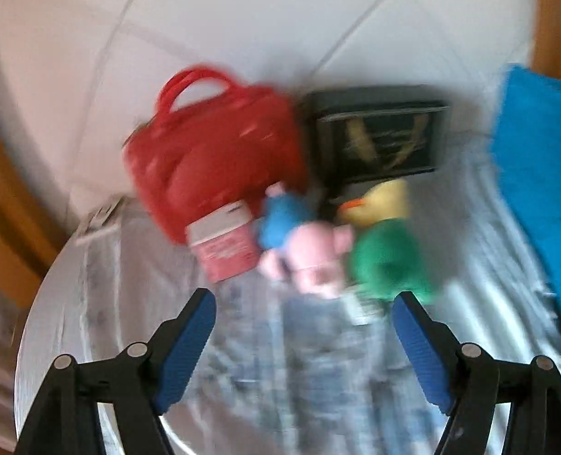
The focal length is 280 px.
In this image, the depth of pixel (447, 272) is roughly 0.376 metres.
The distance from the camera to pixel (91, 183) is 0.600 metres.
The camera is separated from pixel (480, 172) by 0.501 metres.
From where the picture was taken, pixel (517, 249) is about 0.353 metres away.
Pixel (336, 291) is at a depth of 0.338 metres.
Of pixel (224, 57) and pixel (145, 172), the one with the larger depth is pixel (224, 57).
